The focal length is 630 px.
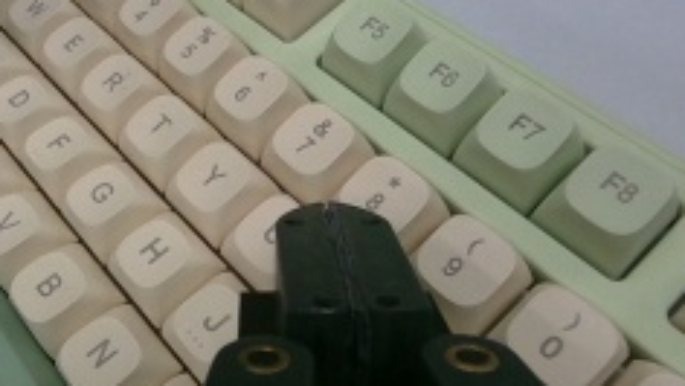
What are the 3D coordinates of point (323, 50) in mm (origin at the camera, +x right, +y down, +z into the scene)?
(-5, -32, 144)

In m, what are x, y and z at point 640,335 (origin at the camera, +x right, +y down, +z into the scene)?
(0.048, 0.023, 0.108)

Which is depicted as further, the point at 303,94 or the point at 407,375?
the point at 303,94

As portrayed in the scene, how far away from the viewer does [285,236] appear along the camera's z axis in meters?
0.088

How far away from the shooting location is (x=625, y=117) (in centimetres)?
16.8

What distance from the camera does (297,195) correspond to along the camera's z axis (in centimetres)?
12.5

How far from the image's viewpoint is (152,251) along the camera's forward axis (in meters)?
0.118

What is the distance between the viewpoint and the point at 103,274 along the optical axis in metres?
0.121

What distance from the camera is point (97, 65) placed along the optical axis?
5.78 inches

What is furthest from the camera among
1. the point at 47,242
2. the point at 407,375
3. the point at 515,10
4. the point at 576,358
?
the point at 515,10

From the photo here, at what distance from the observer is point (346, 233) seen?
3.53 inches

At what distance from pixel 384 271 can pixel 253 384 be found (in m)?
0.024

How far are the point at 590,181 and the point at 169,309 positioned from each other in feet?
0.255

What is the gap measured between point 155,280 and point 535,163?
7.2cm

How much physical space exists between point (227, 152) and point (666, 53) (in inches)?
4.87

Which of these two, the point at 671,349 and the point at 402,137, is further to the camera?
the point at 402,137

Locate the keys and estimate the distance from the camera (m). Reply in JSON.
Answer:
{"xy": [137, 85], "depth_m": 0.140}

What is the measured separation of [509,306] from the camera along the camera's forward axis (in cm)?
10.8
